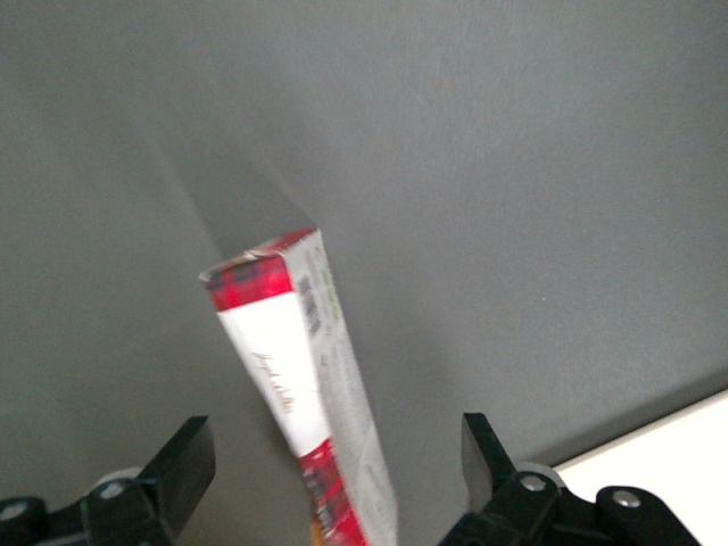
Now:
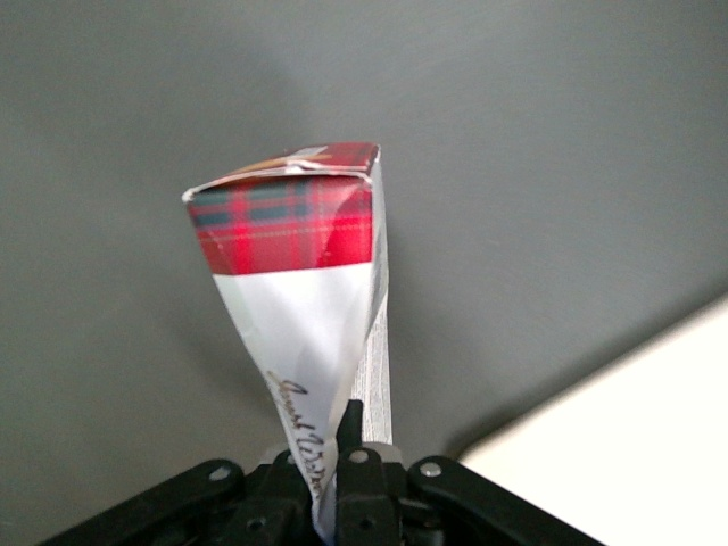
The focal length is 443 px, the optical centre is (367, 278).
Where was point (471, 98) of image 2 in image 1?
[537, 169]
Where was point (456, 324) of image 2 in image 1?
[500, 371]
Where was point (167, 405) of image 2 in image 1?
[215, 420]
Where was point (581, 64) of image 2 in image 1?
[639, 150]
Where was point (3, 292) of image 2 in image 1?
[78, 298]
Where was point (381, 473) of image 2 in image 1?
on the gripper
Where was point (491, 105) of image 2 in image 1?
[555, 177]
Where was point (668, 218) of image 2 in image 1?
[706, 294]
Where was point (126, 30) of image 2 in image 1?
[233, 77]
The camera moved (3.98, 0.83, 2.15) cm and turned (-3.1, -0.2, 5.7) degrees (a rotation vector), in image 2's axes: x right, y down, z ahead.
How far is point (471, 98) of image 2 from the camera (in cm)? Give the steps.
Same point in image 1: (537, 169)
Lens distortion: small
With the camera's turn undone = (537, 169) rotated by (3.1, 0.2, -5.7) degrees = (528, 126)
Disparity in x = 528 - 471 = 57 px
Pixels from centre = 528 - 367 = 161 px
Depth = (focal length * move right - pixels from centre * move ahead) / disparity = (443 * 3.98 - 161 * 2.15) / 57 = (1763.14 - 346.15) / 57 = 1416.99 / 57 = 24.9 cm
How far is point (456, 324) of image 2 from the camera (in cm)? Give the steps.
Same point in image 1: (500, 371)
Lens distortion: small
With the camera's turn undone = (500, 371) rotated by (3.1, 0.2, -5.7) degrees = (508, 333)
Disparity in x = 508 - 456 = 52 px
Pixels from centre = 508 - 367 = 141 px
Depth = (focal length * move right - pixels from centre * move ahead) / disparity = (443 * 3.98 - 141 * 2.15) / 52 = (1763.14 - 303.15) / 52 = 1459.99 / 52 = 28.1 cm
